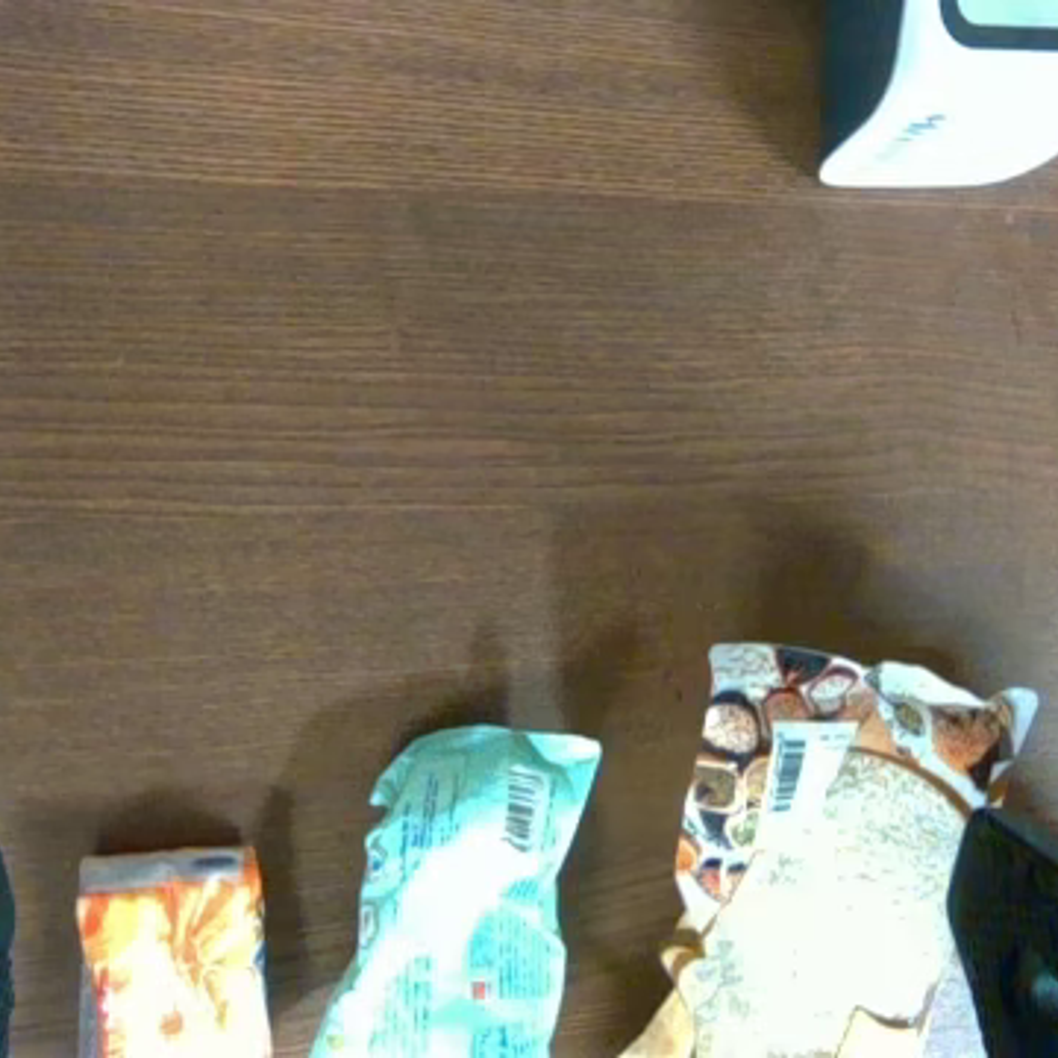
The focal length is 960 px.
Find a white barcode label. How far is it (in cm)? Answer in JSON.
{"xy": [809, 739], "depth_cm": 30.5}
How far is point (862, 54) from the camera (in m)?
0.307
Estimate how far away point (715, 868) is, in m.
0.295
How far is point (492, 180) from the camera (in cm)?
31.8
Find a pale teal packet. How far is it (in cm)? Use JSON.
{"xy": [448, 988], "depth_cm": 28.7}
